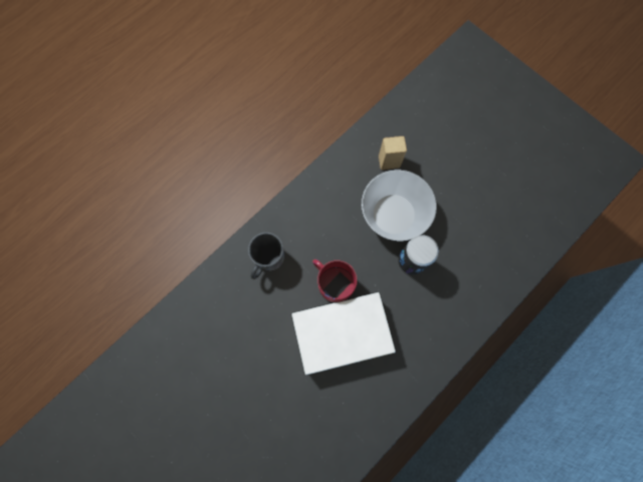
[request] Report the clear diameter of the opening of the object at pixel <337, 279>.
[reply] Approx. 8.2 cm
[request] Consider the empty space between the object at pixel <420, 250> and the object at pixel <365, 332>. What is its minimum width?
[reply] Approx. 8.9 cm
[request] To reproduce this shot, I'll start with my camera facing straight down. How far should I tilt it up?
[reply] Approx. 14°
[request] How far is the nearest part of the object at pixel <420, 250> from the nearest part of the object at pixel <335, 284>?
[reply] Approx. 11.4 cm
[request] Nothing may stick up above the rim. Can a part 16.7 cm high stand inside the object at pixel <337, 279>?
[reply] No
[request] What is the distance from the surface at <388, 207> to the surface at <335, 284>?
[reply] Approx. 23.3 cm
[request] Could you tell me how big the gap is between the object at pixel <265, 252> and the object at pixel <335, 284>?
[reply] Approx. 6.8 cm
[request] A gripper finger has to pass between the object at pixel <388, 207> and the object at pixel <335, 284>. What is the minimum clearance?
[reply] Approx. 9.9 cm
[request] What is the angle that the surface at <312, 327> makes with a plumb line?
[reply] Approx. 90°
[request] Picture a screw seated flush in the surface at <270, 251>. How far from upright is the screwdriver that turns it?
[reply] Approx. 0°
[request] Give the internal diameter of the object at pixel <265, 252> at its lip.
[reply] Approx. 7.1 cm
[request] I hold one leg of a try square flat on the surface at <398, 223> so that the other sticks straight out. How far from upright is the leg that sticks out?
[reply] Approx. 0°
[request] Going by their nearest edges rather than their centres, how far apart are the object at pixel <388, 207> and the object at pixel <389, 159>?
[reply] Approx. 3.5 cm
